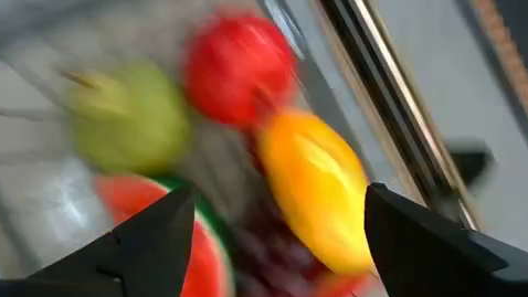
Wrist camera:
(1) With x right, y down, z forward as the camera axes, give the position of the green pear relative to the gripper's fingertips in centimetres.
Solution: (-8.8, -2.8, 12.0)
